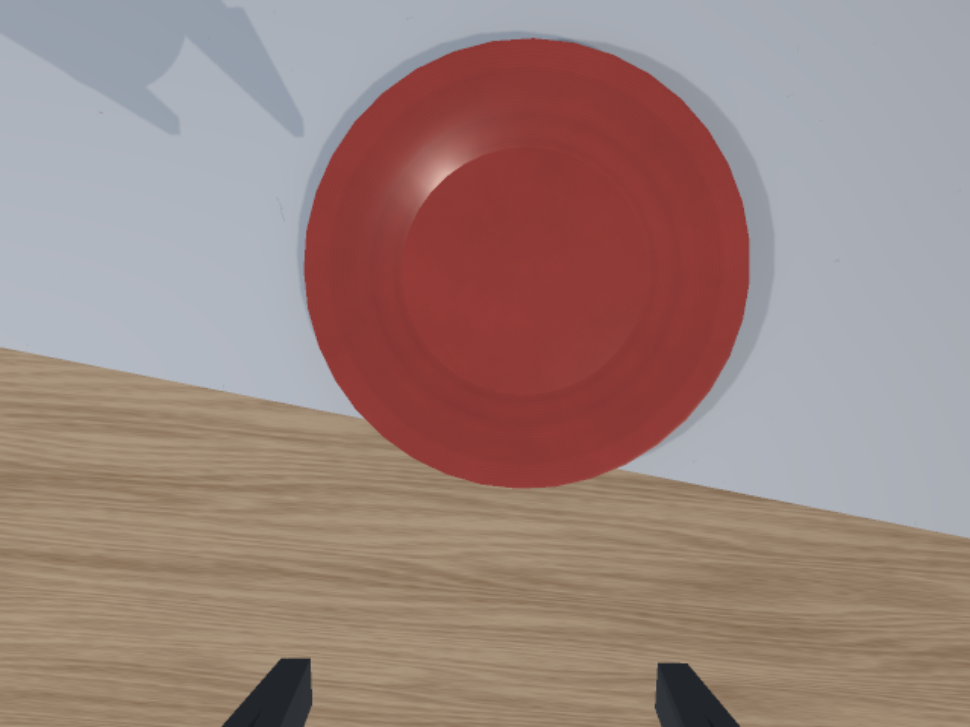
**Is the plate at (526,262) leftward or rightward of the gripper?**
Easy: right.

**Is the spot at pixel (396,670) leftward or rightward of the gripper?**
Easy: left.

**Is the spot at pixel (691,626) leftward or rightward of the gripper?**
Easy: right.

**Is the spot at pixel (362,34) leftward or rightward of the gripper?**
Easy: left.

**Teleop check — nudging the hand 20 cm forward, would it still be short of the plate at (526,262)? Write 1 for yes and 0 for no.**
1

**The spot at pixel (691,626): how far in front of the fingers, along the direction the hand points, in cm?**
Close to 27.5 cm.

